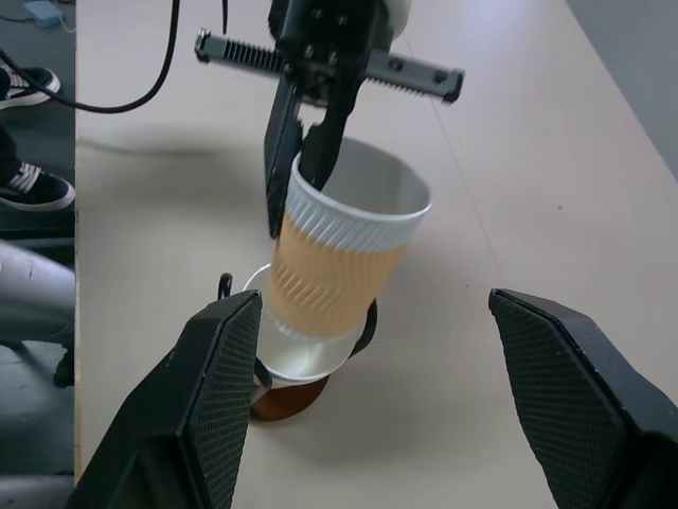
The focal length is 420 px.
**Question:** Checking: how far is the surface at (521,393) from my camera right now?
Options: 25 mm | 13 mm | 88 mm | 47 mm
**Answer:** 88 mm

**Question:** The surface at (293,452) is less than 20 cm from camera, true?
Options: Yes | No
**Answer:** No

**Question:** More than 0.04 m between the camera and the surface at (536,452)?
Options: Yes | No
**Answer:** Yes

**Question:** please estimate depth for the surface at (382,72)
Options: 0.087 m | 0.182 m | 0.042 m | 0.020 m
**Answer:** 0.182 m

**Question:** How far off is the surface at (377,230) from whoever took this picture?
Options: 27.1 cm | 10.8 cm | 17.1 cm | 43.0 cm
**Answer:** 17.1 cm

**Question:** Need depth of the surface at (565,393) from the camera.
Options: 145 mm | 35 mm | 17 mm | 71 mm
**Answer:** 71 mm

